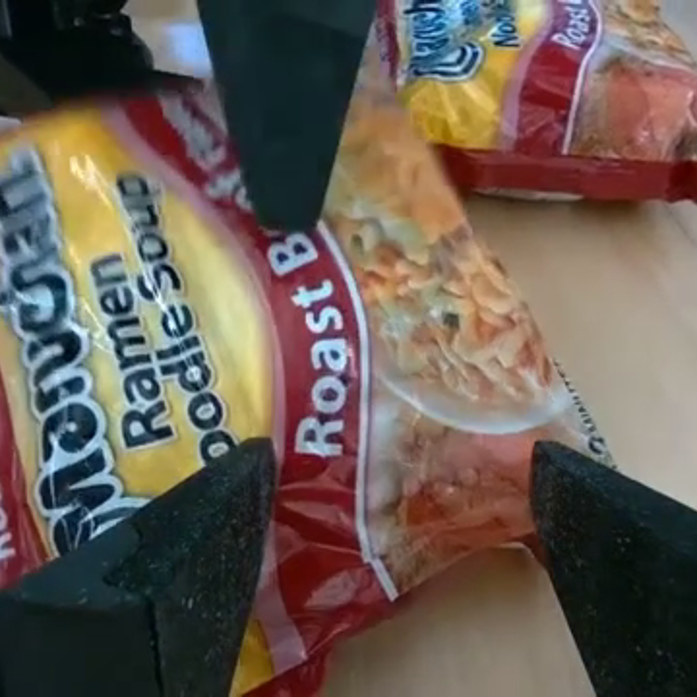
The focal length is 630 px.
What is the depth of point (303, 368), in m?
0.102
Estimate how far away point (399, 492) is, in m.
0.101
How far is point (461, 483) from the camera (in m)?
0.103
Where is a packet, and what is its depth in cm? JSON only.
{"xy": [184, 330], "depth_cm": 10.4}
